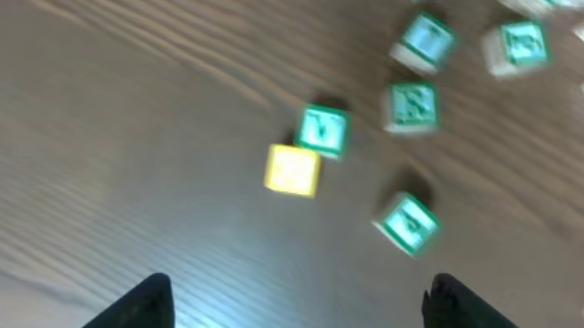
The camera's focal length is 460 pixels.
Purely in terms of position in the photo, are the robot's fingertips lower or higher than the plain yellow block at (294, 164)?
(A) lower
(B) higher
A
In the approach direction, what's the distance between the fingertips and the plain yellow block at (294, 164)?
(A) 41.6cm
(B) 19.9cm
B
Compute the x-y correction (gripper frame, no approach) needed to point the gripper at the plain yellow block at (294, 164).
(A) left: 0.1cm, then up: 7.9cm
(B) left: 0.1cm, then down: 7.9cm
B
